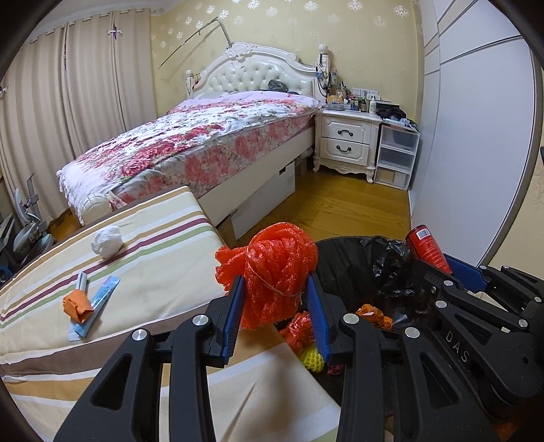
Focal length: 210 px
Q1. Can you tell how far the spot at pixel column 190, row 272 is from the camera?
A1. Close to 19.1 cm.

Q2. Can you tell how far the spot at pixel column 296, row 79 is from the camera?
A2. Close to 163.5 cm.

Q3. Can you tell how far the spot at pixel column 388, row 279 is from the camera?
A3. Close to 29.8 cm.

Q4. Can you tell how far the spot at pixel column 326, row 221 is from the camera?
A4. Close to 124.4 cm.

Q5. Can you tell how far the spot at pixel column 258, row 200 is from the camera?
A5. Close to 119.0 cm.

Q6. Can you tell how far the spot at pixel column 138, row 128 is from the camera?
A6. Close to 141.1 cm.

